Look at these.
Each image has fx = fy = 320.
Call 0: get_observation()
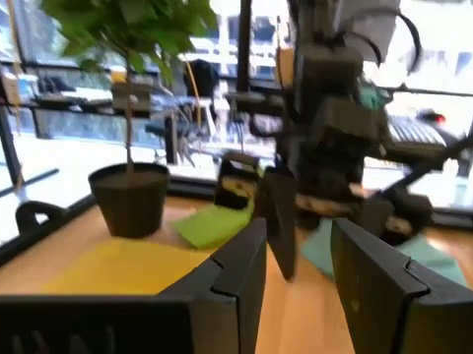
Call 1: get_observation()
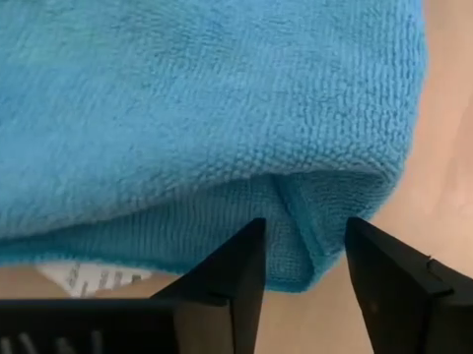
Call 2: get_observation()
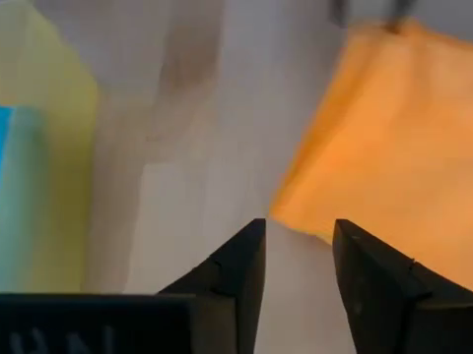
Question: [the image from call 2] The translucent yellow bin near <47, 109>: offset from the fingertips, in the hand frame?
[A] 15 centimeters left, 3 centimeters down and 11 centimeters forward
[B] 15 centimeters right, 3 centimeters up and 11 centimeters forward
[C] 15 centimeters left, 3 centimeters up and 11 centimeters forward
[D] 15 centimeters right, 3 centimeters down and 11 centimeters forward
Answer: [C] 15 centimeters left, 3 centimeters up and 11 centimeters forward

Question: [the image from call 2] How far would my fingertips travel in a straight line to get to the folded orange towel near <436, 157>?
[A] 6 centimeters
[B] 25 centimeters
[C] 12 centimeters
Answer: [C] 12 centimeters

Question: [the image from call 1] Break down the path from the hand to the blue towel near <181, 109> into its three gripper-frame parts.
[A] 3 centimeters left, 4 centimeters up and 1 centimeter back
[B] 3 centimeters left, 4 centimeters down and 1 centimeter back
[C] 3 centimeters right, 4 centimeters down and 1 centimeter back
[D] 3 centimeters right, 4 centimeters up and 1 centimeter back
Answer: [A] 3 centimeters left, 4 centimeters up and 1 centimeter back

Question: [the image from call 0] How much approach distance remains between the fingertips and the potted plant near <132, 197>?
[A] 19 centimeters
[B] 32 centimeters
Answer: [B] 32 centimeters

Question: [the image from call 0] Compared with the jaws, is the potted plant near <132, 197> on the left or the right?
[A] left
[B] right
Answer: [A] left

